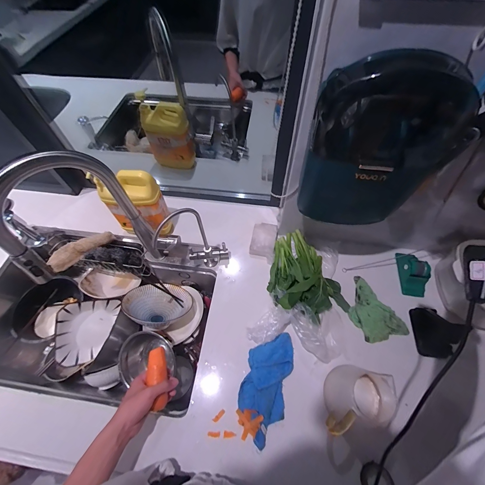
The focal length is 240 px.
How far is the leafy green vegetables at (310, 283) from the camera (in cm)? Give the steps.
Edge pixels: (293, 231), (345, 312)
Real span ≈ 25.5 cm
Span in pixels = √((345 - 293)² + (312 - 231)²) = 96 px
Distance from the camera = focal length · real span / span in pixels = 240 · 25.5 / 96 = 63.8 cm
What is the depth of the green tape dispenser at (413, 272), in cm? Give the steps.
Edge pixels: (413, 254), (413, 296)
Real span ≈ 11.4 cm
Span in pixels = 296 - 254 = 42 px
Distance from the camera = focal length · real span / span in pixels = 240 · 11.4 / 42 = 65.1 cm
